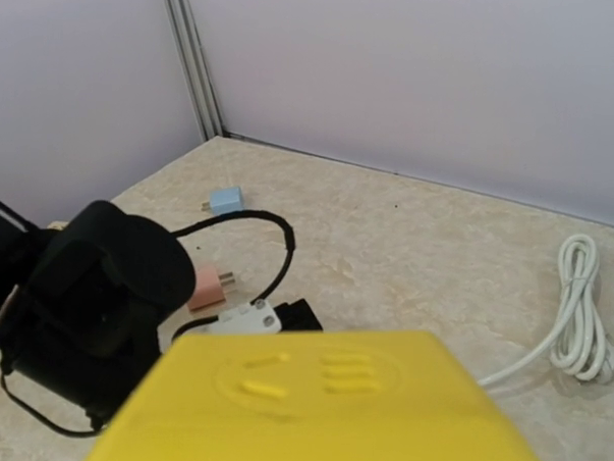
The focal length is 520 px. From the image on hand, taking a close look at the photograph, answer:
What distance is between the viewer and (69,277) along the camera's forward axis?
248 mm

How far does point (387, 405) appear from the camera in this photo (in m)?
0.073

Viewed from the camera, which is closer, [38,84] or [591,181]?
[591,181]

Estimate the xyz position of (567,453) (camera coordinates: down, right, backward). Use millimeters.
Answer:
(168, 197, -350)

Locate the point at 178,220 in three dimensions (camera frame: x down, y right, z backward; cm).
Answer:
(-1.4, -18.3, -72.8)

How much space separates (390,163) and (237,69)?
32.3cm

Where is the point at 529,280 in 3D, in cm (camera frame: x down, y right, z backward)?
(5.2, 22.9, -50.9)

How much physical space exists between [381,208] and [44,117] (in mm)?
528

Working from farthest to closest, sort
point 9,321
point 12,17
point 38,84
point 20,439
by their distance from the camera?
1. point 38,84
2. point 12,17
3. point 20,439
4. point 9,321

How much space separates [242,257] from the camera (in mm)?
629

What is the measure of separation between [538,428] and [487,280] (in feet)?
0.593

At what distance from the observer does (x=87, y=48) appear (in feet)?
2.511

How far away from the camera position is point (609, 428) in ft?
1.175

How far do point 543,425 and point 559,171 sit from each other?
0.337 metres

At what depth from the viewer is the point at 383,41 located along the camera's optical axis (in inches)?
26.00

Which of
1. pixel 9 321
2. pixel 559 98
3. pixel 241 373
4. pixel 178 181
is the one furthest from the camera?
pixel 178 181

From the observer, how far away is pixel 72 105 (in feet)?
2.543

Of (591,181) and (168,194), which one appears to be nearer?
(591,181)

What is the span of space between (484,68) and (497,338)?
0.323 m

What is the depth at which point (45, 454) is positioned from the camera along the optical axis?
0.426 m

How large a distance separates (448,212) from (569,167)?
0.517 ft

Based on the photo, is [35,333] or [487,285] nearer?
[35,333]

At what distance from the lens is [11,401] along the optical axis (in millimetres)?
485
